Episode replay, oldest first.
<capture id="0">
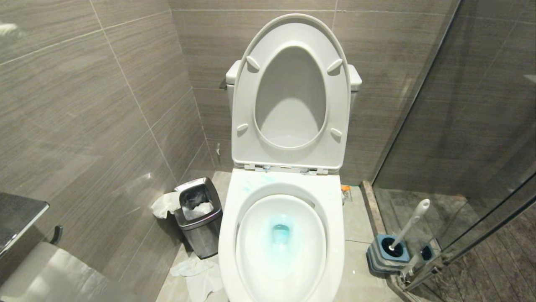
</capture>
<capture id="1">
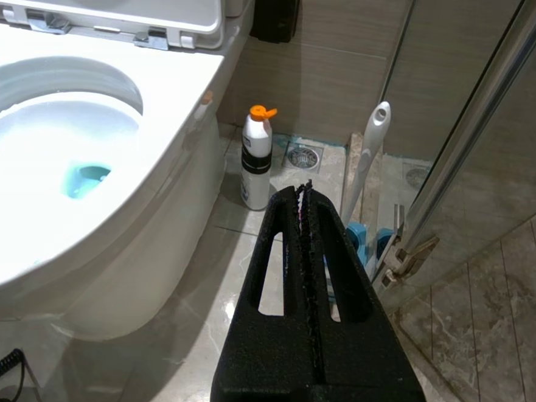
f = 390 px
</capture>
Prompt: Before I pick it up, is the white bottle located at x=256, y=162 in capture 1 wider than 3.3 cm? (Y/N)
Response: Y.

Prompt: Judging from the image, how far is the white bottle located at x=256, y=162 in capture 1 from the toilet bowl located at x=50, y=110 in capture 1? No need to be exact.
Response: 39 cm.

